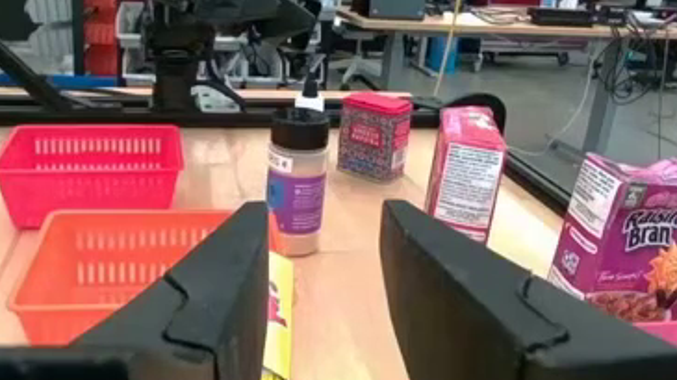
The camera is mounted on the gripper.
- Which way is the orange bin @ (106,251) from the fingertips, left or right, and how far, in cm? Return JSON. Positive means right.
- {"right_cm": -11.9}
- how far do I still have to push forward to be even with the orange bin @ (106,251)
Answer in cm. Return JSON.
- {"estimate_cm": 25.7}
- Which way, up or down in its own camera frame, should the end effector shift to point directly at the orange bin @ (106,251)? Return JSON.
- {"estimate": "down"}
